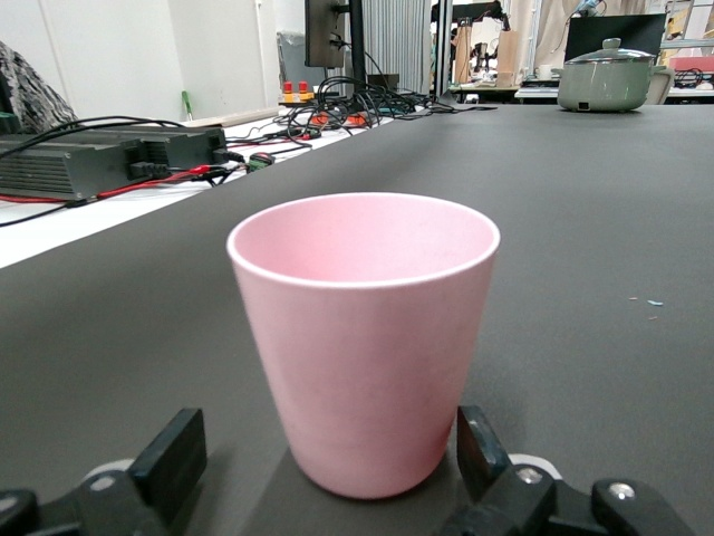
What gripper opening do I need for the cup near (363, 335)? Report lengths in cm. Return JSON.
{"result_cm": 6}
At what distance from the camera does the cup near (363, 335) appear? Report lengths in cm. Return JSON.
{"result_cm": 10}
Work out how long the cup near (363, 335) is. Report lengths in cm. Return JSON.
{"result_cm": 10}
